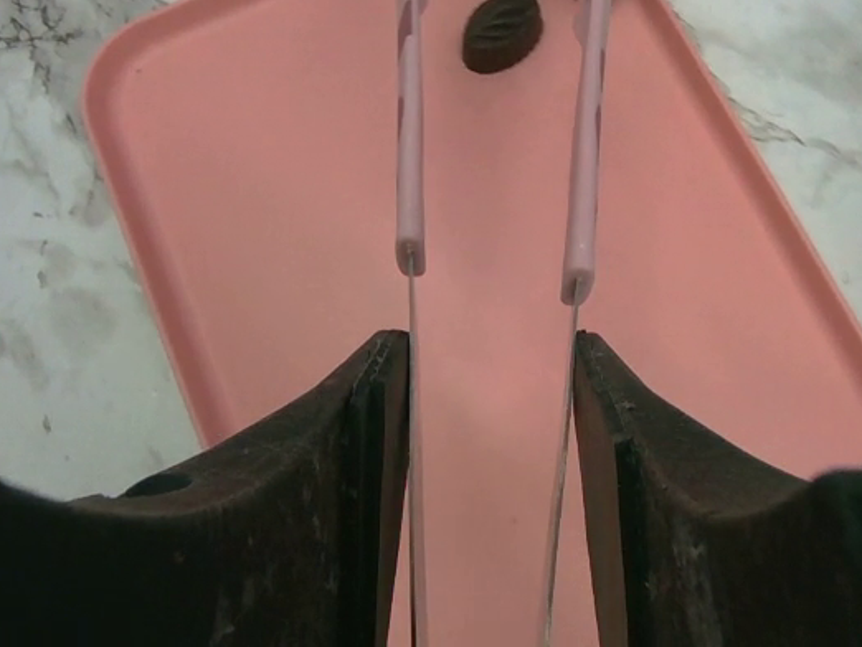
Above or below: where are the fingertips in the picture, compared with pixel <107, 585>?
above
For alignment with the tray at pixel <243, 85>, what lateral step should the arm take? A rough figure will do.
left by 10 centimetres
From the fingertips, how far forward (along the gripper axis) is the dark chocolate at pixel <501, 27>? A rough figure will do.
16 centimetres
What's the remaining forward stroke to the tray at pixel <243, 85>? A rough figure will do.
15 centimetres
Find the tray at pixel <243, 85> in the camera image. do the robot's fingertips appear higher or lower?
lower
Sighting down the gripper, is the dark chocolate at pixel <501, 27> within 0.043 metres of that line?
yep
